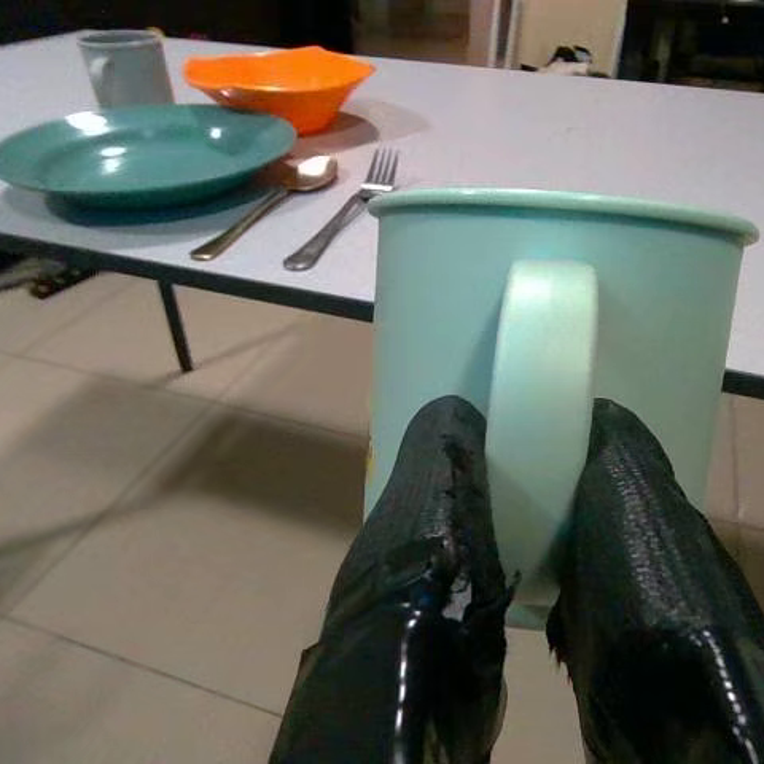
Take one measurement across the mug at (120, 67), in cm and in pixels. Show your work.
Actual span ≈ 7.1 cm
Opposite edges: (88, 70), (164, 64)
Span in the image = √((164 - 88)² + (70 - 64)²) = 76 px
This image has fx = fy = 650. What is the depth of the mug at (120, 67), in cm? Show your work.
Distance from the camera = focal length × actual span / span in the image = 650 × 7.1 / 76 = 60.7 cm
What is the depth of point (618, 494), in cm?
7.1
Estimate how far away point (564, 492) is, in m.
0.075
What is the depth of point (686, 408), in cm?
11.9
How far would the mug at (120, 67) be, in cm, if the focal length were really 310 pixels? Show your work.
Distance from the camera = focal length × actual span / span in the image = 310 × 7.1 / 76 = 29.0 cm
